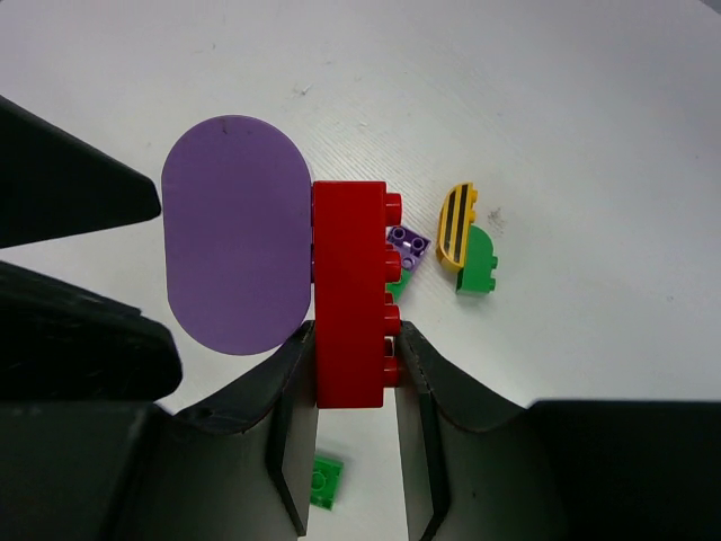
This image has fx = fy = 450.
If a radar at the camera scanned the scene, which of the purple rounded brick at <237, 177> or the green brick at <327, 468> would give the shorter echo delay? The purple rounded brick
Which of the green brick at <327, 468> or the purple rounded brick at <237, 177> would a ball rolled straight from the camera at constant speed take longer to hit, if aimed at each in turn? The green brick
